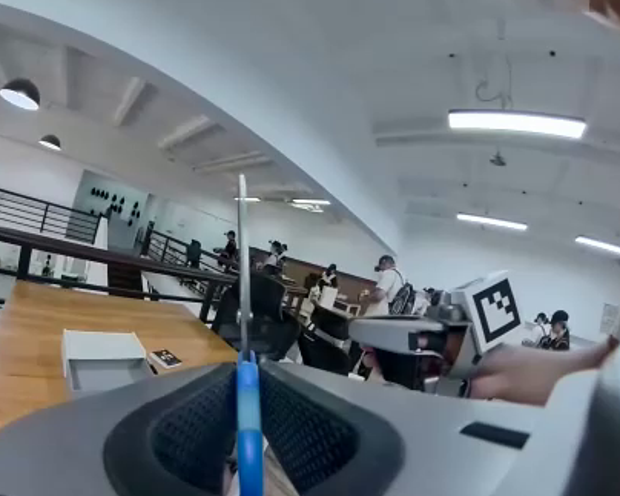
Operator: Say which is more distant from the camera: pixel (257,318) or pixel (379,189). Reply in plain English.
Robot: I'd go with pixel (379,189).
Operator: whether pixel (418,100) is farther from the viewer than pixel (329,249)
Robot: No.
Operator: Which is farther from the spot the photo was taken from, pixel (421,198) or pixel (344,57)? Reply in plain English.
Robot: It's pixel (421,198).
Operator: How far does pixel (421,198) sit from pixel (315,172)? Reply in plain English.
Robot: My estimate is 3.67m.
Operator: Judging from the image, how far is pixel (344,57) from pixel (257,318)? Reply in plain English.
Robot: The distance is about 2.91m.
Operator: At what distance from the camera does pixel (315,172) appear? Reply in plain English.
Robot: Depth: 2.51m.
